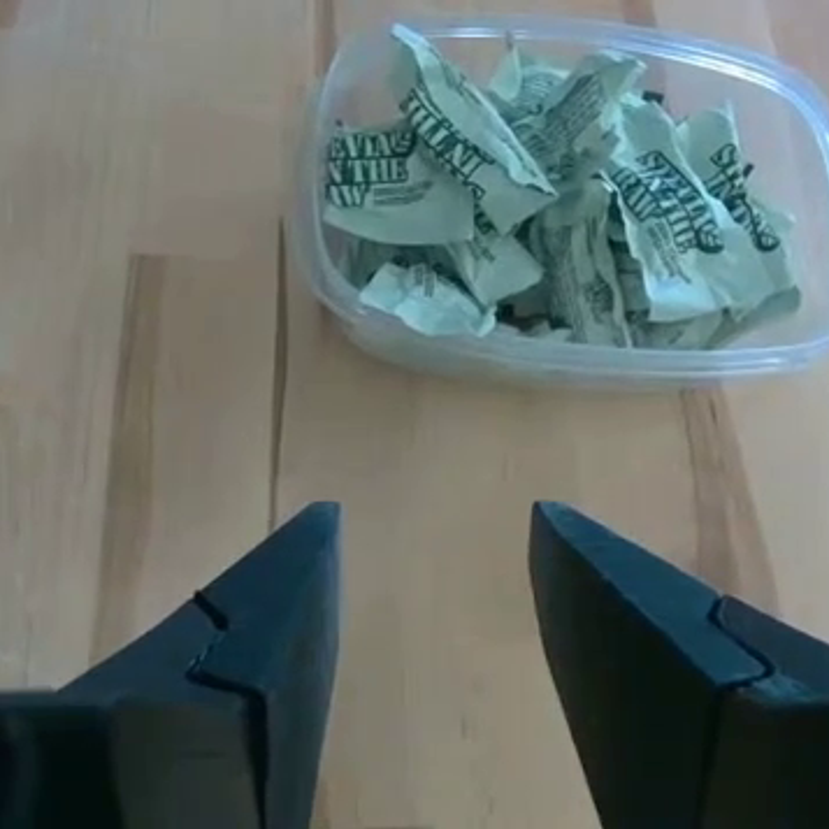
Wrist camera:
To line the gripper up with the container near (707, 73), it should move 8.0 centimetres right and 7.1 centimetres up.
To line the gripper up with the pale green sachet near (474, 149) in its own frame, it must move 5.1 centimetres up.
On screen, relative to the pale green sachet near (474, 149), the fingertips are lower.
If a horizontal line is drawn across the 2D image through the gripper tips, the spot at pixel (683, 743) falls below it.
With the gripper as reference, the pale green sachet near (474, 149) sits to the right.
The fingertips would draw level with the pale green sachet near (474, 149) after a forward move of 10.2 centimetres.
